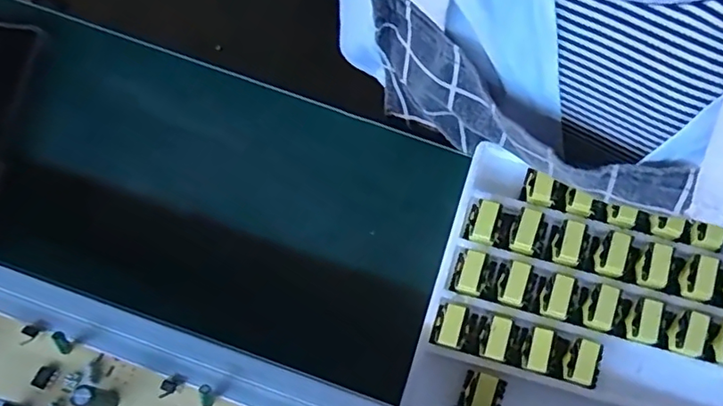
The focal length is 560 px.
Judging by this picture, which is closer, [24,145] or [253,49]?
[24,145]

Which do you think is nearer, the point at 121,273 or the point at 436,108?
the point at 436,108

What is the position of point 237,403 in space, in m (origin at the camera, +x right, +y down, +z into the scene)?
(-0.055, 0.093, 0.260)

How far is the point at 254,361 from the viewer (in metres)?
0.270

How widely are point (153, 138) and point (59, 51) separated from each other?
3.28 inches

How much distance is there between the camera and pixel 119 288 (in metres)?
0.352

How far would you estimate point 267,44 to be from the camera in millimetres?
1387

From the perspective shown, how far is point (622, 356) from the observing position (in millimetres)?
281

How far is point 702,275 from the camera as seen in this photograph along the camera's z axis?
0.269 m

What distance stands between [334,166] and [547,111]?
5.98 inches

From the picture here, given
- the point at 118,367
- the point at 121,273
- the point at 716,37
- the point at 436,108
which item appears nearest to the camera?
the point at 716,37

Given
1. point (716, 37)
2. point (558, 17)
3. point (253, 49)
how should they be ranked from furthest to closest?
point (253, 49), point (558, 17), point (716, 37)

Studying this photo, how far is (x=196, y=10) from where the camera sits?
4.134ft

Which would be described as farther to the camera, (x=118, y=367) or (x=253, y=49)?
(x=253, y=49)

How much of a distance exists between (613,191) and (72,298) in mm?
264

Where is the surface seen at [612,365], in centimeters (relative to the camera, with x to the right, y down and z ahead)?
(13.9, 9.0, 28.2)

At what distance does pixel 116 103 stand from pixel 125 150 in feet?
0.104

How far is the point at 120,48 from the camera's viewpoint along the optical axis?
40.9 centimetres

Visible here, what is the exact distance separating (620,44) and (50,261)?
0.336 meters

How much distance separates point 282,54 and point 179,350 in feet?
3.977

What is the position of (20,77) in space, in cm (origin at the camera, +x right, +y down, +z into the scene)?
(-21.1, -7.7, 40.9)

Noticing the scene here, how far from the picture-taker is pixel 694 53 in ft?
0.616

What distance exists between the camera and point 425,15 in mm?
258
